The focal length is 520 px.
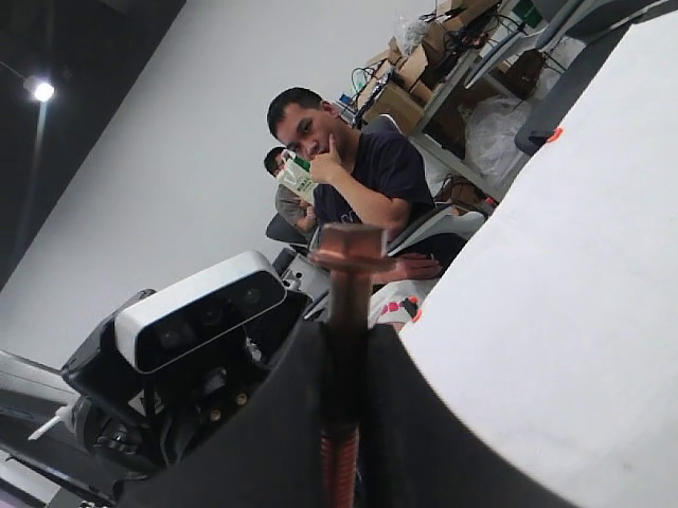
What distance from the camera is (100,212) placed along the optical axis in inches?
144.15

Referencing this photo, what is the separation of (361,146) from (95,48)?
2832 mm

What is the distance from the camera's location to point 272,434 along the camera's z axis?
0.077 metres

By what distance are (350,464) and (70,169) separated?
4.035 metres

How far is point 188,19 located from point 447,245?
2.856 m

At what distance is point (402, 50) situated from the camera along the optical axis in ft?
8.437

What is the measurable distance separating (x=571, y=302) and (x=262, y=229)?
10.914ft

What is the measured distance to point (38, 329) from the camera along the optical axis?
374.3cm

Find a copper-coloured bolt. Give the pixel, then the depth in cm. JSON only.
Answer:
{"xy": [348, 250], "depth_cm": 10.3}

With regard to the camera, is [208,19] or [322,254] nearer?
[322,254]

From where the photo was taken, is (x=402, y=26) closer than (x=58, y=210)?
Yes

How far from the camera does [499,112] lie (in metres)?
2.535

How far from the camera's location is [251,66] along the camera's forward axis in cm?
353.1

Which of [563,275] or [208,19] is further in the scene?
[208,19]

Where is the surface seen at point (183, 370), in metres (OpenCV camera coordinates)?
(-0.064, 0.055, 0.205)

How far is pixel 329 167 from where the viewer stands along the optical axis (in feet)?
4.704

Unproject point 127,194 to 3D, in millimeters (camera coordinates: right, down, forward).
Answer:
(-1531, -268, 3643)

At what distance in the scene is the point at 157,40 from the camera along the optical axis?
141.64 inches
